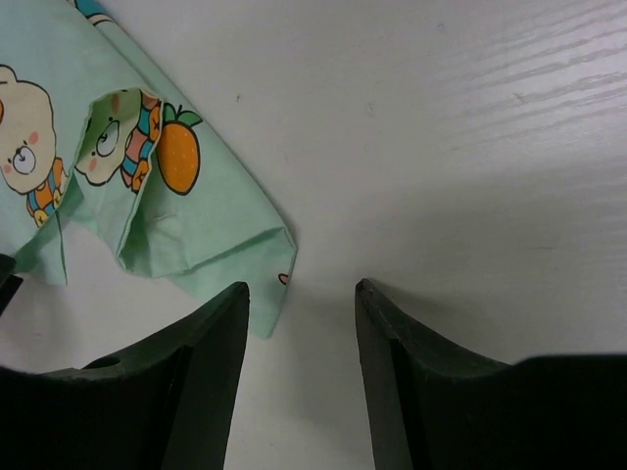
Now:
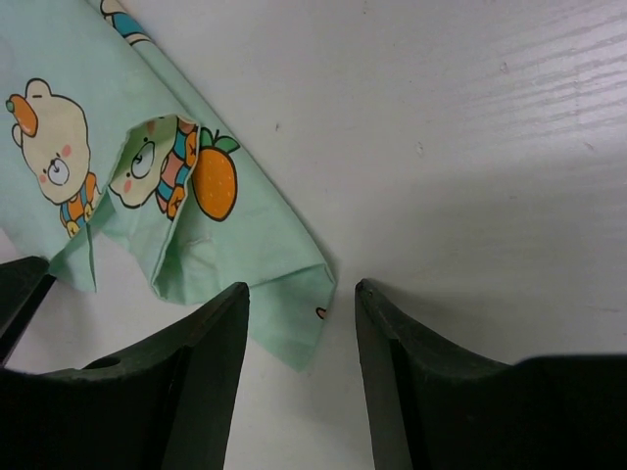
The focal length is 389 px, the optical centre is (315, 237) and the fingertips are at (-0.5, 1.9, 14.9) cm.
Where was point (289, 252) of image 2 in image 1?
[249, 218]
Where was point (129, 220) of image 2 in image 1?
[95, 198]
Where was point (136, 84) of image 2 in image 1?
[98, 61]
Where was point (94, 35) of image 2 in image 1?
[57, 18]
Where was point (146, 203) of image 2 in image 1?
[111, 179]
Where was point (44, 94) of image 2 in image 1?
[10, 80]
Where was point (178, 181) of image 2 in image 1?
[142, 155]
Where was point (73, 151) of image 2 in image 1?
[40, 137]
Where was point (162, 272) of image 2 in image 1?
[127, 245]
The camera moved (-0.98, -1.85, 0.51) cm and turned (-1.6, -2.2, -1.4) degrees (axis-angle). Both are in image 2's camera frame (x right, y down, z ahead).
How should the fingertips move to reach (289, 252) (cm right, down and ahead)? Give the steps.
Same point in image 1: (249, 218)
Lens distortion: small
With the camera's turn undone = (249, 218) rotated by (1.6, 2.2, 1.4) degrees = (265, 206)
Parallax in y = 206 - 252 = -46 px
Pixels from centre = 206 - 237 = -31 px
Depth = (focal length · move down - pixels from centre · move ahead) / parallax = (389 · (-1.85) - (-31) · 0.51) / (-46) = (-719.65 - (-15.81)) / (-46) = -703.84 / (-46) = 15.3 cm
Right of the camera = (x - centre x) · depth / focal length = (289 - 315) · 15.3 / 389 = -1.0 cm
Down from the camera = (y - centre y) · depth / focal length = (252 - 237) · 15.3 / 389 = 0.6 cm
From the fingertips = (right, down, depth) - fingertips = (-1.0, 0.6, 15.3) - (-0.5, 1.9, 14.9) = (-0.5, -1.3, 0.4) cm
If I closed now, would that point be between the fingertips? maybe
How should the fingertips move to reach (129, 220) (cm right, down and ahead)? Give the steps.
Same point in image 1: (95, 198)
Lens distortion: small
With the camera's turn undone = (95, 198) rotated by (1.6, 2.2, 1.4) degrees = (115, 183)
Parallax in y = 183 - 220 = -37 px
Pixels from centre = 183 - 237 = -54 px
Depth = (focal length · move down - pixels from centre · move ahead) / parallax = (389 · (-1.85) - (-54) · 0.51) / (-37) = (-719.65 - (-27.54)) / (-37) = -692.11 / (-37) = 18.7 cm
Right of the camera = (x - centre x) · depth / focal length = (129 - 315) · 18.7 / 389 = -8.9 cm
Down from the camera = (y - centre y) · depth / focal length = (220 - 237) · 18.7 / 389 = -0.8 cm
From the fingertips = (right, down, depth) - fingertips = (-8.9, -0.8, 18.7) - (-0.5, 1.9, 14.9) = (-8.4, -2.7, 3.8) cm
If I closed now, would that point be between the fingertips? no
